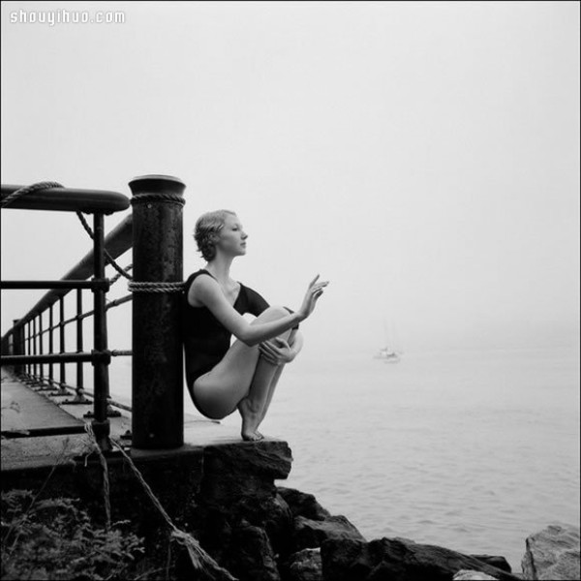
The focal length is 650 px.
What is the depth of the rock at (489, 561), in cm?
455.5
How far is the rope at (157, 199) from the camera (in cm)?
298.4
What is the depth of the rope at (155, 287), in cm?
299.0
